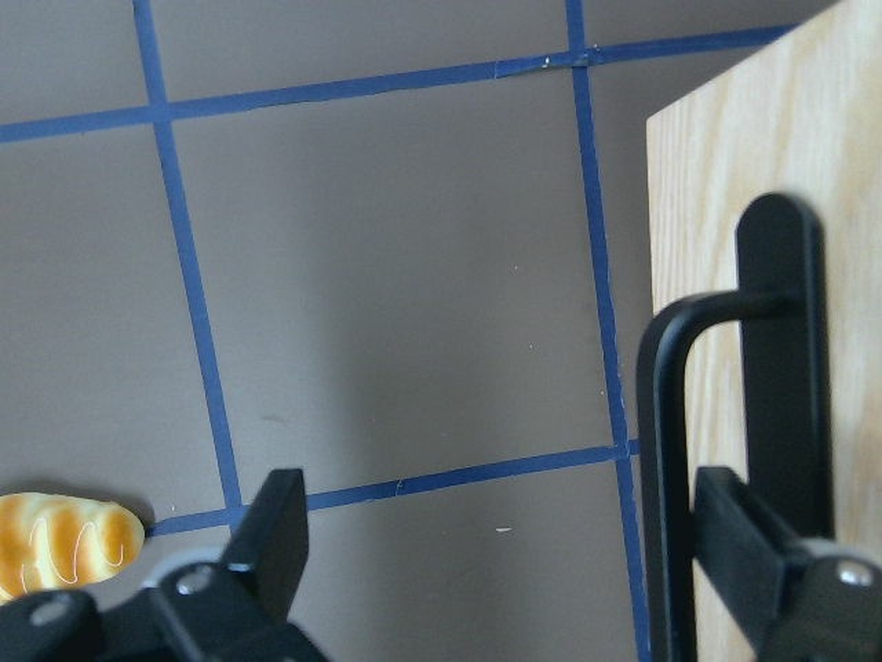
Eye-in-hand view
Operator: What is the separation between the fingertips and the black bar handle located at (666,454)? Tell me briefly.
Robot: About 0.041 metres straight-line.
